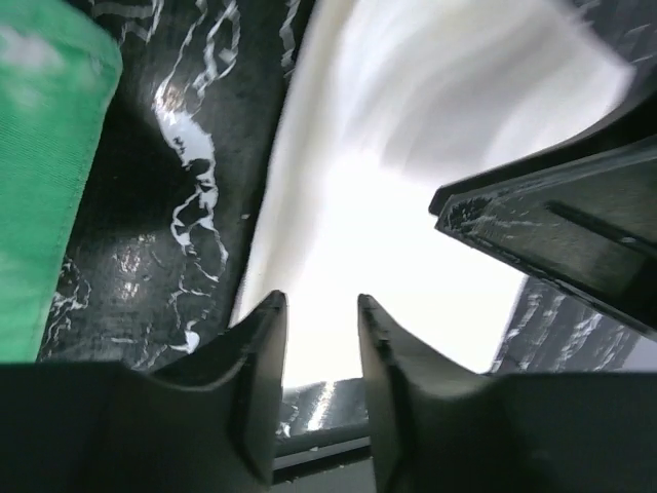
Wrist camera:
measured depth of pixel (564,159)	14.8 centimeters
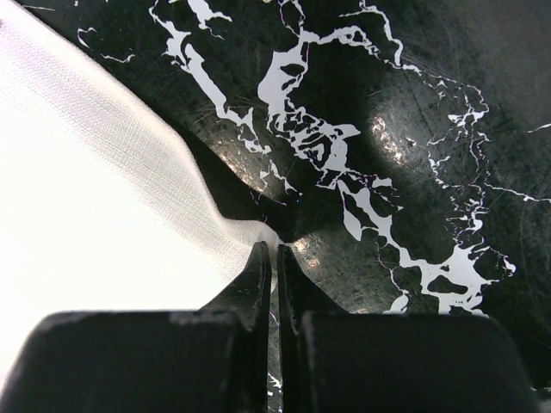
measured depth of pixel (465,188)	13.5 centimeters
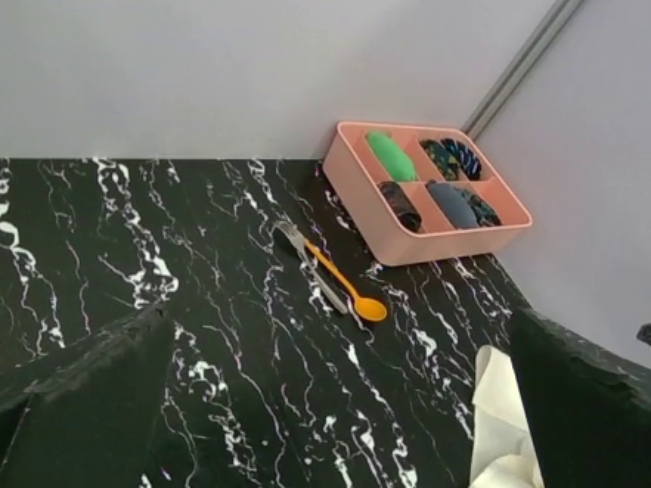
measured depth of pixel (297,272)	76.0 centimeters
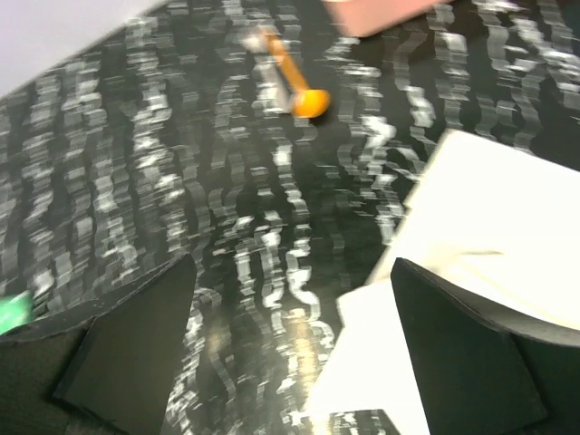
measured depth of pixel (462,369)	8.8 centimeters
